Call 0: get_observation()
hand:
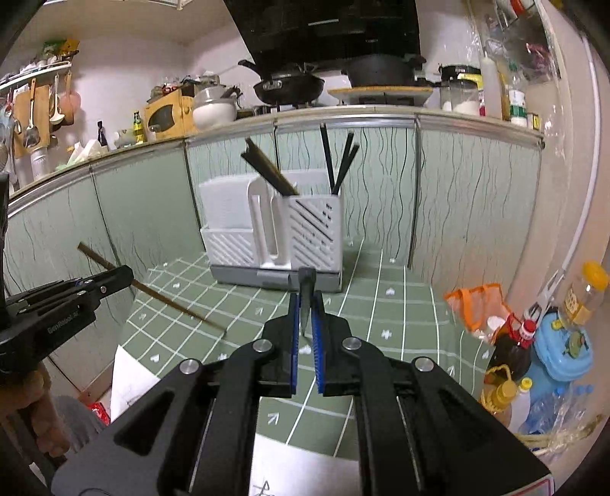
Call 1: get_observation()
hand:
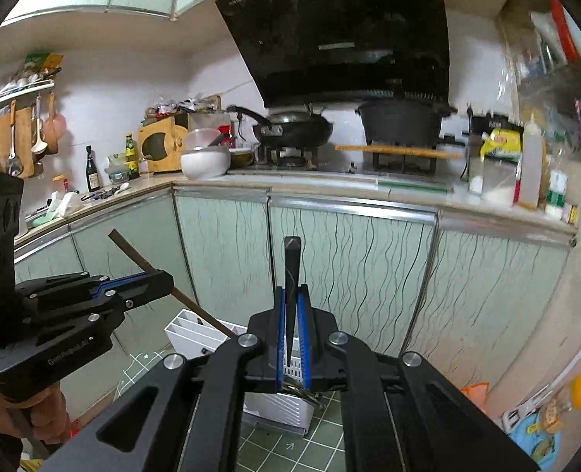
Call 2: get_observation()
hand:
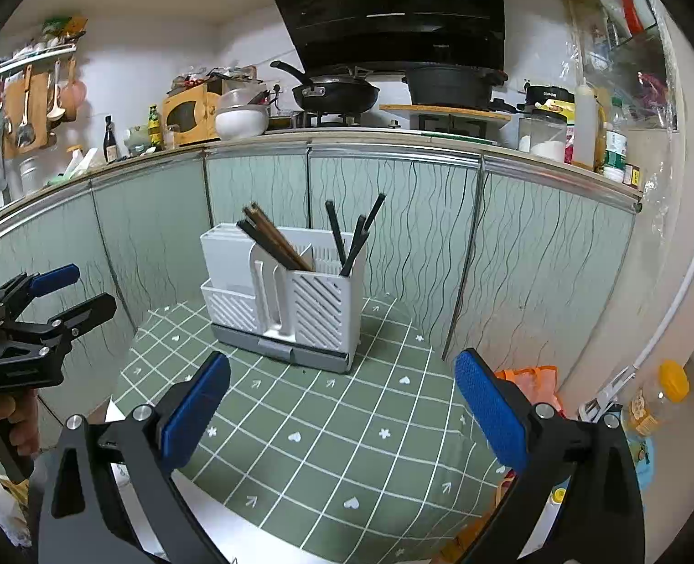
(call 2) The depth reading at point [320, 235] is 15.3 inches.
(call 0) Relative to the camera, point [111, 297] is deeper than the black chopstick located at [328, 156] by 13.4 inches.
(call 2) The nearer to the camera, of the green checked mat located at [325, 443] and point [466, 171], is the green checked mat located at [325, 443].
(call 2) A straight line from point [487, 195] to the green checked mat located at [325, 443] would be 22.5 inches long.
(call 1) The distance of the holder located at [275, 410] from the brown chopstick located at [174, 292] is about 9.9 inches.
